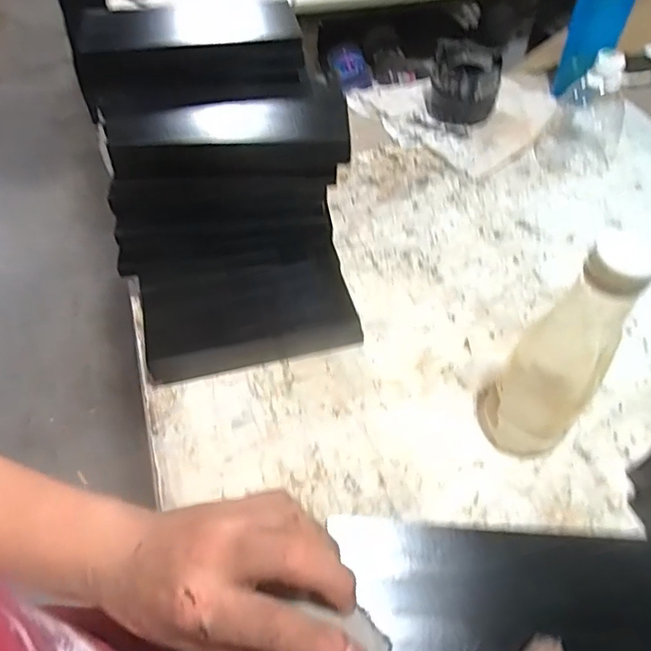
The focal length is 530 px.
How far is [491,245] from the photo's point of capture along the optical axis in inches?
26.85

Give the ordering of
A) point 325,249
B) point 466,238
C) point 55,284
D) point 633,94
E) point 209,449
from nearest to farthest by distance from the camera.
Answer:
point 209,449, point 325,249, point 466,238, point 633,94, point 55,284

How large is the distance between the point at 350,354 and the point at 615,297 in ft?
0.910

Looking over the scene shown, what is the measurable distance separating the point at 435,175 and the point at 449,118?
5.35 inches

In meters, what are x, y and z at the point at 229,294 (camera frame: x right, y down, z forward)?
(-0.101, -0.033, 0.560)

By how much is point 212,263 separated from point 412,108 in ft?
1.606

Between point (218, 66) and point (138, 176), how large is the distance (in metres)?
0.148

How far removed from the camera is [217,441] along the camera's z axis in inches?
19.82

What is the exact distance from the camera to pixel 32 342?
2.123 m

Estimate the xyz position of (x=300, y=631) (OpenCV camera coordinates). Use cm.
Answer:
(-1.0, 13.0, 22.7)

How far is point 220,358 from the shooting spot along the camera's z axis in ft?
1.710

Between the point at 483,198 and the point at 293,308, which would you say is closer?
the point at 293,308

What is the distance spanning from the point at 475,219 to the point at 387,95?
0.342 metres

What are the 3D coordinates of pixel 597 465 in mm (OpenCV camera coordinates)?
(252, 129, 493)

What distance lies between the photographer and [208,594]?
0.236m

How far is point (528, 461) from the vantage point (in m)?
0.496

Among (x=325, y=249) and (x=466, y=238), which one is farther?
(x=466, y=238)

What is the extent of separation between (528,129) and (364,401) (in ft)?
1.796

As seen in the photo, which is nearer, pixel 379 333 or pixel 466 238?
pixel 379 333

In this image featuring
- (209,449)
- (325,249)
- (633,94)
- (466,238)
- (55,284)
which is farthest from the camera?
(55,284)

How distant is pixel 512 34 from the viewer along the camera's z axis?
189.0cm

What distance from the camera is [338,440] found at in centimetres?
50.3

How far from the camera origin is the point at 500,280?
640mm
